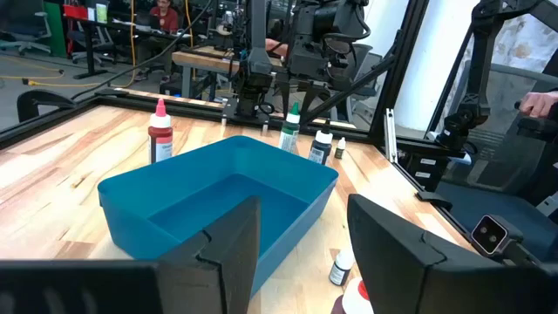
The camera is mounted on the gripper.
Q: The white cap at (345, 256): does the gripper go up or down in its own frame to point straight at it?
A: down
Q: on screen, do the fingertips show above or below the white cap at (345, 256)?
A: above
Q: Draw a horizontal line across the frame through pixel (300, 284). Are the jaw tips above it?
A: yes
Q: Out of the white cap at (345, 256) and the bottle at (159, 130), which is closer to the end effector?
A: the white cap
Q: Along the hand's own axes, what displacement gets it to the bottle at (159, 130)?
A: left 17.6 cm, down 3.8 cm, forward 27.6 cm
